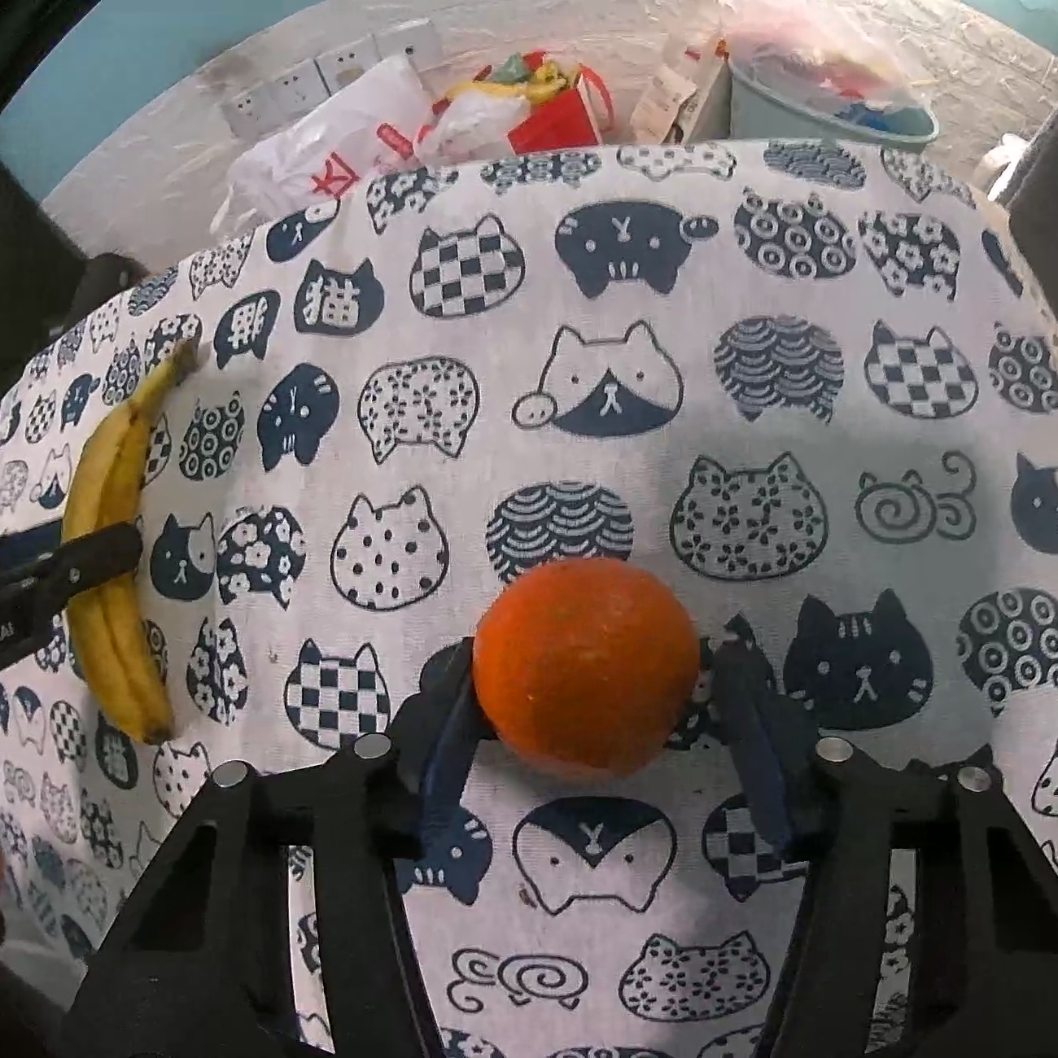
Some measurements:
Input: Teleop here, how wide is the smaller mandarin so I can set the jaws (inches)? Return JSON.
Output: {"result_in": 1.8}
